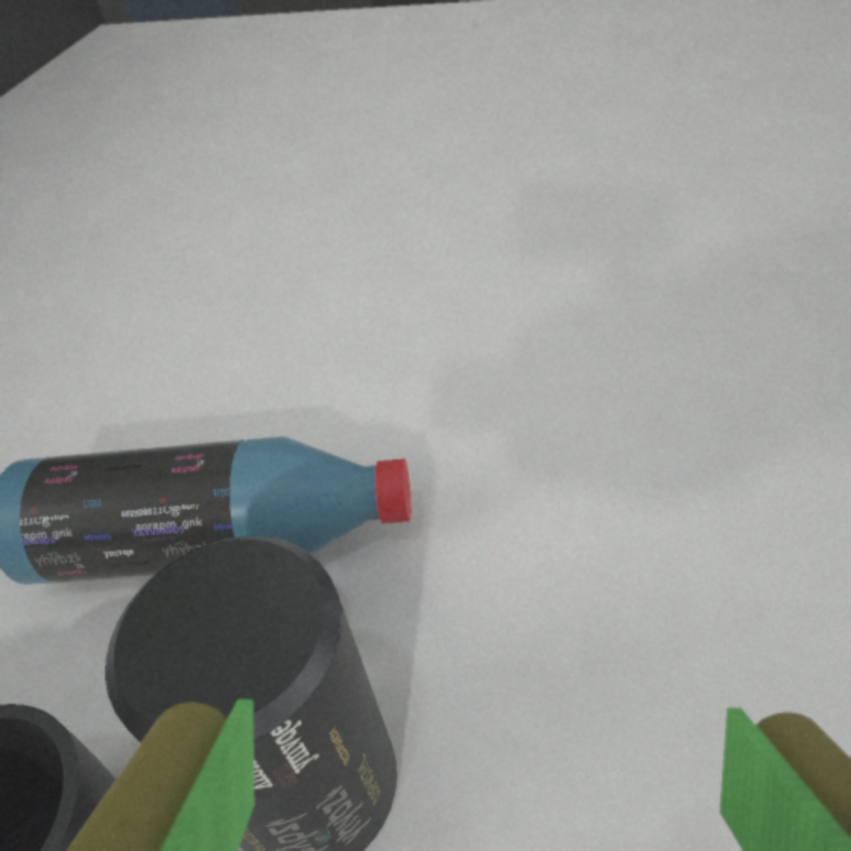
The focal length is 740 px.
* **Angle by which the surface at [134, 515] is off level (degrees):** 43
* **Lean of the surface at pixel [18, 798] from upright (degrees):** 5
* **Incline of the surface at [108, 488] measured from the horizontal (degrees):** 17
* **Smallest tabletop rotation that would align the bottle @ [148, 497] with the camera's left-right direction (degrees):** 1
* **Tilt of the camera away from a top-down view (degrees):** 45
